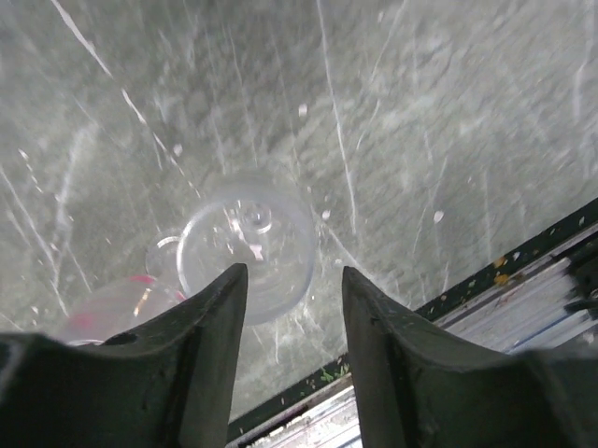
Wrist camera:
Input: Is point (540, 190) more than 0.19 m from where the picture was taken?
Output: yep
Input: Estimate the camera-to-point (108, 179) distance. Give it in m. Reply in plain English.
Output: Approximately 0.315 m.
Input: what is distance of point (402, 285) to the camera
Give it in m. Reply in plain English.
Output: Close to 0.359 m.
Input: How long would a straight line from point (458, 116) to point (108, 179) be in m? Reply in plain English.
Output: Approximately 0.311 m.
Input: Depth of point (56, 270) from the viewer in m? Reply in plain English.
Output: Its depth is about 0.331 m.
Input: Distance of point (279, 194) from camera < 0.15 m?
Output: nope
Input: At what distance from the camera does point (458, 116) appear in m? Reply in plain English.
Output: 0.322 m from the camera.
